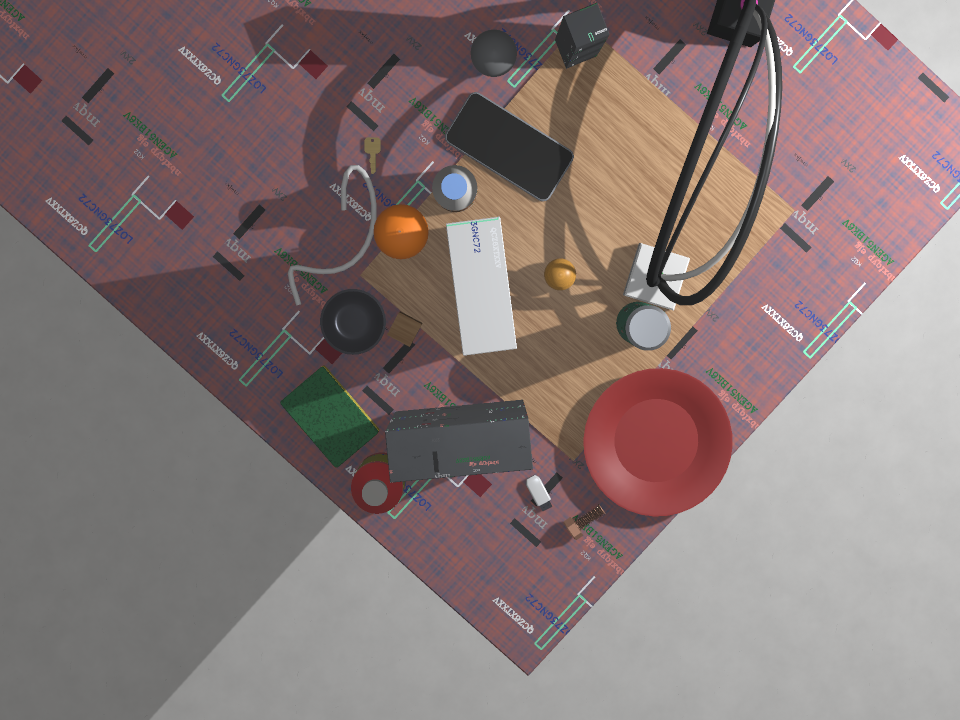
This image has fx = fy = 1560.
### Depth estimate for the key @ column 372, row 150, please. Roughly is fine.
6 ft

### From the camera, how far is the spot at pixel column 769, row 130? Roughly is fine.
6 ft

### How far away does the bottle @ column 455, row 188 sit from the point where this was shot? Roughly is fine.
6 ft

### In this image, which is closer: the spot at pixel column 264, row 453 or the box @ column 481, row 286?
the box @ column 481, row 286

